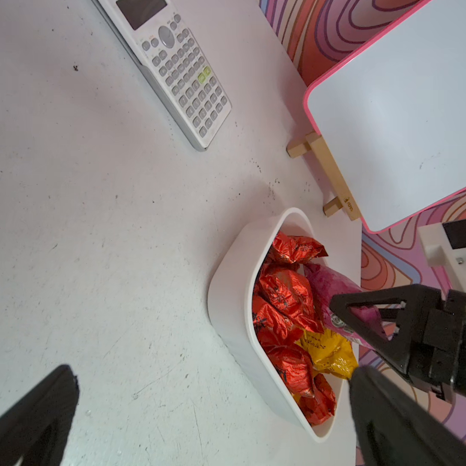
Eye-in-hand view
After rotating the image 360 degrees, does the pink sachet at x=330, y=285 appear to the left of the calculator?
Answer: no
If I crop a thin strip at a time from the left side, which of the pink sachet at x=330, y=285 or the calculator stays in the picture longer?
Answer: the pink sachet
